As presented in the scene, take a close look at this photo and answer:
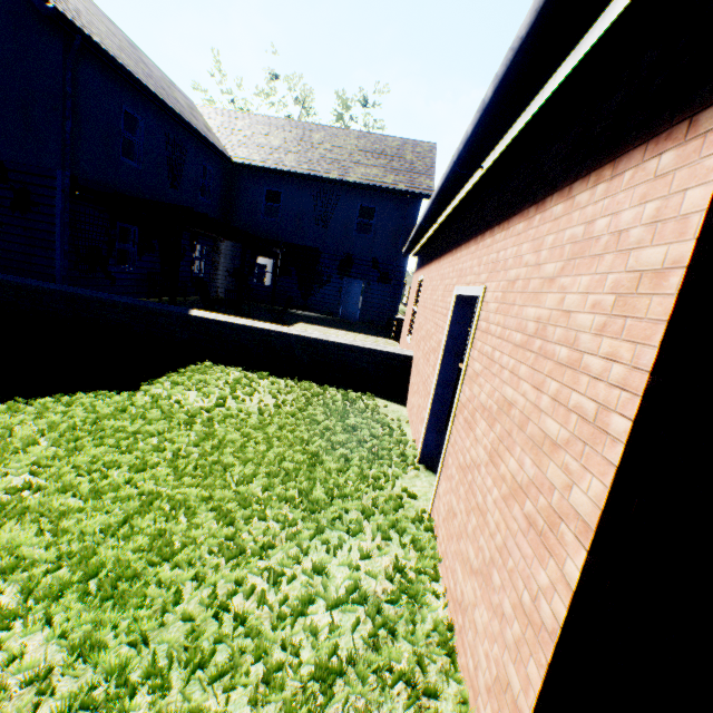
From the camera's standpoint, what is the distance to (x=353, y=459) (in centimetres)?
405

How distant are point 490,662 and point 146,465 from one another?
3.04m

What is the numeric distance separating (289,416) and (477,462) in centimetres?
311

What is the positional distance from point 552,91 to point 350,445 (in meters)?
3.72

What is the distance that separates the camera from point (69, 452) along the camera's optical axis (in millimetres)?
3314

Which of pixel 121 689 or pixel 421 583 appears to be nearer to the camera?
pixel 121 689

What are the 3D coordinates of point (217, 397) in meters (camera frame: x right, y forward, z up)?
(-2.03, 5.22, -0.60)

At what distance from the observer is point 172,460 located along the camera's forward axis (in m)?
3.47

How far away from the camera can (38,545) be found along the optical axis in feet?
7.48

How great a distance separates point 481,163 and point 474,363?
1.69 m

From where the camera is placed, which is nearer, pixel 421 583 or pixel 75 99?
pixel 421 583

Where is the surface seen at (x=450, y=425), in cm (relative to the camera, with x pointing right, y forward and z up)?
(85, 321, -62)

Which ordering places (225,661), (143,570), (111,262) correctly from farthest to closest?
(111,262), (143,570), (225,661)

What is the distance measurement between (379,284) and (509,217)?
54.9ft

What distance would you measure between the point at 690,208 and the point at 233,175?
69.5 feet

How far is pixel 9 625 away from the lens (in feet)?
5.90

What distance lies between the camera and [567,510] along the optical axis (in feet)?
4.47

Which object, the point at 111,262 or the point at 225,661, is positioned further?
the point at 111,262

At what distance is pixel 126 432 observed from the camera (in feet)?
12.4

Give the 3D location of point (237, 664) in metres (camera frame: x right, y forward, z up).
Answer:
(-0.60, 1.80, -1.55)

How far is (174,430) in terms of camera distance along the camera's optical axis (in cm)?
404

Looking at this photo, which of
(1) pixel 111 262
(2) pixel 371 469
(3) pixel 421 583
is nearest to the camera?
(3) pixel 421 583

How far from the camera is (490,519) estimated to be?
6.67 ft
